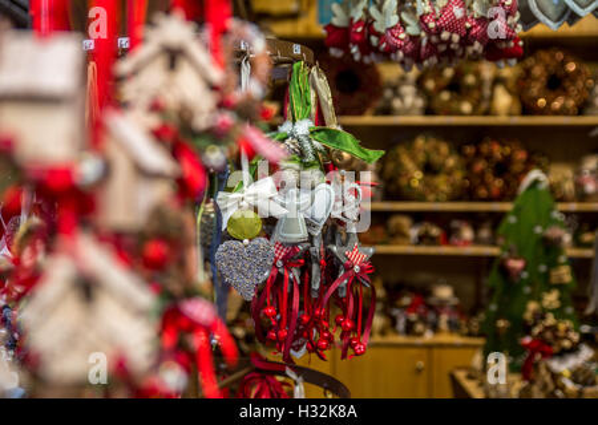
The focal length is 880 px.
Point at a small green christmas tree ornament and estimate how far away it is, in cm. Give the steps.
Pixel: (529, 268)
Edges: (510, 367), (545, 175)
Apparent size = sqrt((545 - 510)^2 + (367 - 175)^2) = 195 px
Actual size: about 41.3 cm
Distance = focal length * actual size / apparent size = 880 * 41.3 / 195 = 186.4 cm
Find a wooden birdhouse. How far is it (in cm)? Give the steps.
Pixel: (88, 315)
Edges: (87, 383), (89, 235)
Apparent size = sqrt((89 - 87)^2 + (383 - 235)^2) = 148 px
Actual size: about 10.9 cm
Distance = focal length * actual size / apparent size = 880 * 10.9 / 148 = 64.8 cm
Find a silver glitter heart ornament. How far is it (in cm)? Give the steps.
Pixel: (245, 264)
Edges: (229, 283), (267, 241)
Apparent size = sqrt((267 - 229)^2 + (283 - 241)^2) = 57 px
Actual size: about 6.3 cm
Distance = focal length * actual size / apparent size = 880 * 6.3 / 57 = 97.3 cm
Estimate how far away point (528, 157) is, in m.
2.07
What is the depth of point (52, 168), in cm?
65.3
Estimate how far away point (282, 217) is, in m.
1.00
